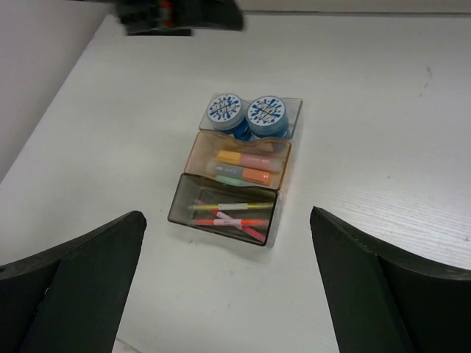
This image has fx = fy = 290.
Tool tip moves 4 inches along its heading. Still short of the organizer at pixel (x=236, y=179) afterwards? yes
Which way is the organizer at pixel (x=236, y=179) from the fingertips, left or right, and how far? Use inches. 0.2 to the right
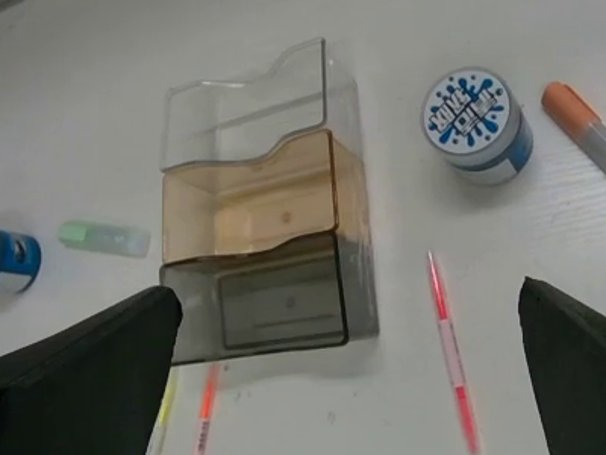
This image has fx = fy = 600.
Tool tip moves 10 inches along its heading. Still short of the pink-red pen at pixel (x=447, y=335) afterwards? no
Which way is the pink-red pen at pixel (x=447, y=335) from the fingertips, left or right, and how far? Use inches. 2.5 to the right
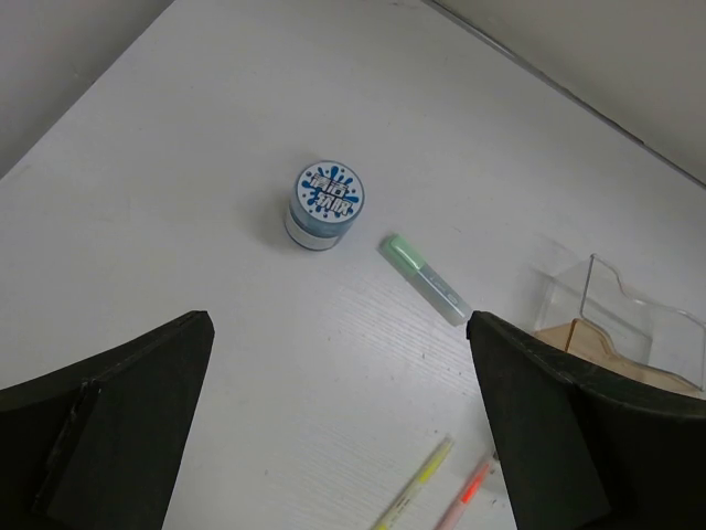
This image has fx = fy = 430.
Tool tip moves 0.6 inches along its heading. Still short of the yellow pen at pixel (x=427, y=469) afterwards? yes
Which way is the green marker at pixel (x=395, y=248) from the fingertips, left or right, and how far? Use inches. 1.8 to the right
